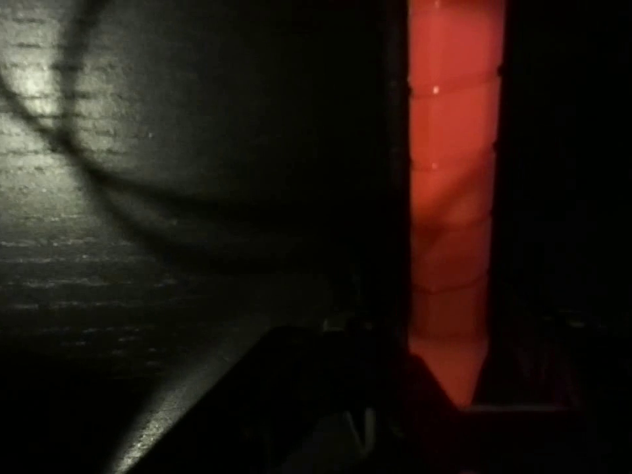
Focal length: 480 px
Input: Who's farther from the camera here, the surface at (141,428) or the red handle located at (453,151)?
Output: surface at (141,428)
Input: Pick the nearer of the surface at (174,385) and the surface at (225,59).
Output: surface at (225,59)
Input: Does the gap between the lens and the surface at (284,31) exceed 90 mm? Yes or no?
Output: Yes.
Input: If I'm looking through this camera, how far away is the surface at (490,151) in mm? Number only.
Output: 132
Input: Depth to the surface at (451,332), please. Measure in mm. Number only.
Output: 148
Input: how far is it the surface at (284,31) to the red handle located at (453,151)
Measure in mm. Number only.
Output: 58
Input: If I'm looking through this camera, how far away is the surface at (30,53) in mm? Number only.
Output: 137
